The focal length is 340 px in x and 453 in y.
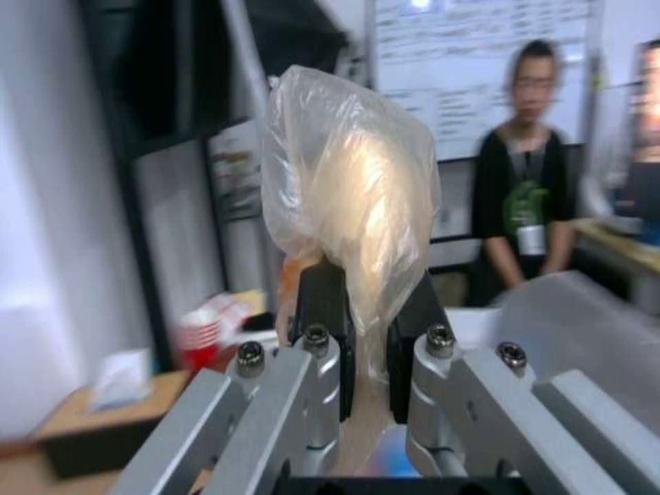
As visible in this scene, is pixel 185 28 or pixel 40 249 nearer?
pixel 40 249

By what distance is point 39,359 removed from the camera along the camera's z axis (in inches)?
23.75

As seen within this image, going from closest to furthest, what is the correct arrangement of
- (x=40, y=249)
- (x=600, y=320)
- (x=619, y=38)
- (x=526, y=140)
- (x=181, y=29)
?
(x=600, y=320) < (x=40, y=249) < (x=181, y=29) < (x=526, y=140) < (x=619, y=38)

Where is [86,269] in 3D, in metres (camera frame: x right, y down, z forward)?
(-0.508, 0.033, 0.698)

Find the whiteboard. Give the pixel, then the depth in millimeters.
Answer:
(482, 61), 2210 millimeters

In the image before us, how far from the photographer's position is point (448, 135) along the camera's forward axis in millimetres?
2317

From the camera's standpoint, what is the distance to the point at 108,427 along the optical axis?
1.851 feet

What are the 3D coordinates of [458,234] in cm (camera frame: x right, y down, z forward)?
(104.1, -8.4, 270.5)

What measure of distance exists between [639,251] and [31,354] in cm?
150.8

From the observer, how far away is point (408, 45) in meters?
2.15

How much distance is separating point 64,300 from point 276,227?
711 mm

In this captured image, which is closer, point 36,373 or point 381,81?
point 36,373

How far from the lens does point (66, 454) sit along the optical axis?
569mm

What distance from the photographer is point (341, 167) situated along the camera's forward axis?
11.9cm

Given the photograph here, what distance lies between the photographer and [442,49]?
7.125ft

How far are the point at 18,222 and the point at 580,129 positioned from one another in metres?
2.99

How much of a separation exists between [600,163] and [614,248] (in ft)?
5.99

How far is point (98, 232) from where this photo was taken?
2.396 feet
